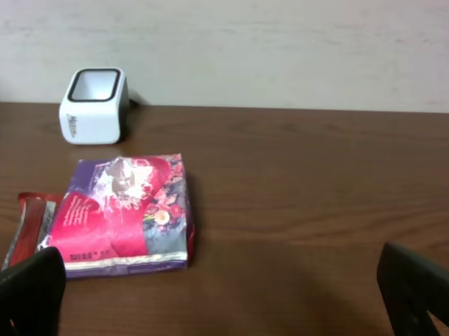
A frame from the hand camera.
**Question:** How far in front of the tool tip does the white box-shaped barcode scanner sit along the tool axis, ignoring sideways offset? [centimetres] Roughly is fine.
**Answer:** 38cm

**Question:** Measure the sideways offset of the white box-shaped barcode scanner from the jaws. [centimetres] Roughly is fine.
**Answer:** 18cm to the left

